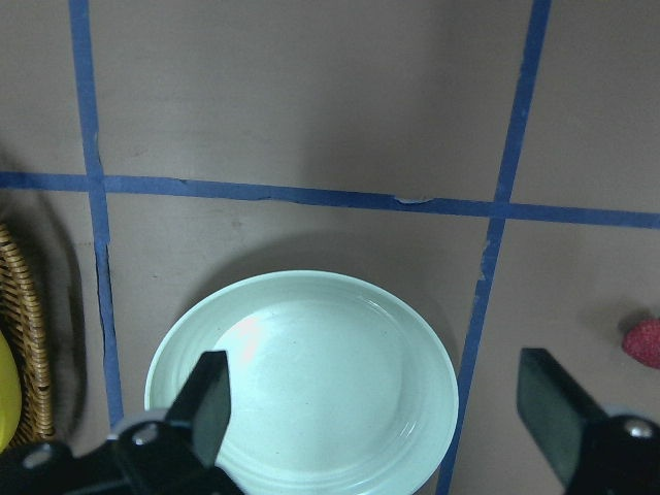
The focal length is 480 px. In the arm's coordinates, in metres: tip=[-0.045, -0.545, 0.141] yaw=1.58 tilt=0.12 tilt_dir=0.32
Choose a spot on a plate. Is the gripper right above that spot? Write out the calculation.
Plate: pixel (308, 383)
Going straight down, the gripper lands at: (353, 237)
Error right in the picture: about -0.030 m
Error up in the picture: about -0.099 m
Picture right, in the arm's axes = (cos(yaw), sin(yaw)) = (cos(1.58), sin(1.58)) = (-0.009, 1.000)
Picture up, in the arm's axes = (-sin(yaw), cos(yaw)) = (-1.000, -0.009)
Move = error right * picture right + error up * picture up = -0.030 * (-0.009, 1.000) + (-0.099) * (-1.000, -0.009) = (0.099, -0.029) m
Goal = tip + move = (-0.045, -0.545) + (0.099, -0.029) = (0.054, -0.574) m
Length of the move = sqrt(0.099^2 + (-0.029)^2) = 0.103 m
Lined up (within 0.02 m)? 0.103 >= 0.02, so no
